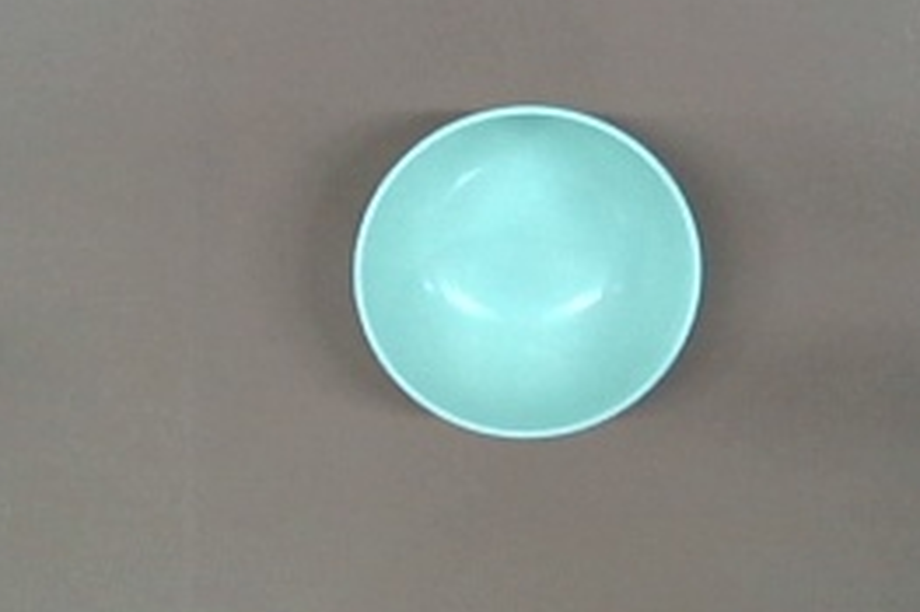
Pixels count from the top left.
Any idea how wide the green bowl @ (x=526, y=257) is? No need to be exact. Roughly 14 cm.
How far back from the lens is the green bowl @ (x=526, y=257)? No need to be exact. Roughly 58 cm.
